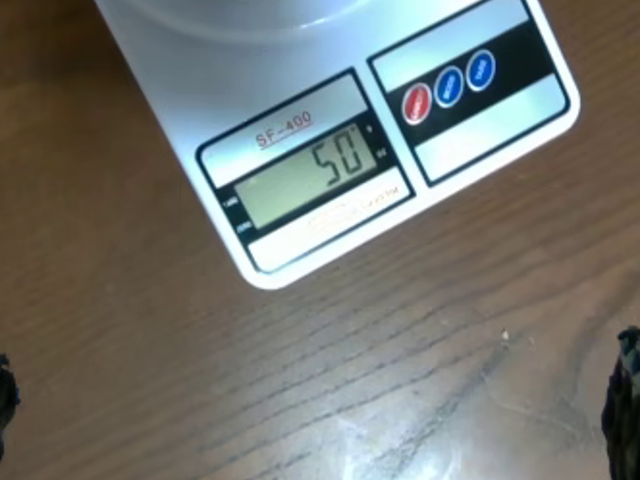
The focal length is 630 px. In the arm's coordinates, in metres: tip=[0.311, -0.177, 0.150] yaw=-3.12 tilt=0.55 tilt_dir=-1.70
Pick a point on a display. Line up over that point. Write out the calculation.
Display: pixel (332, 160)
Where the gripper would land: (274, 284)
Gap right in the image ≈ 0.021 m
Gap up in the image ≈ 0.047 m
Image right, in the arm's axes = (cos(yaw), sin(yaw)) = (cos(-3.12), sin(-3.12)) = (-1.000, -0.022)
Image up, in the arm's axes = (-sin(yaw), cos(yaw)) = (0.022, -1.000)
Move = gap right × image right + gap up × image up = 0.021 × (-1.000, -0.022) + 0.047 × (0.022, -1.000) = (-0.020, -0.047) m
Target = tip + move = (0.311, -0.177) + (-0.020, -0.047) = (0.291, -0.224) m
Length of the move = √((-0.020)² + (-0.047)²) = 0.051 m
Already lined up (within 0.02 m)? 0.051 ≥ 0.02, so no
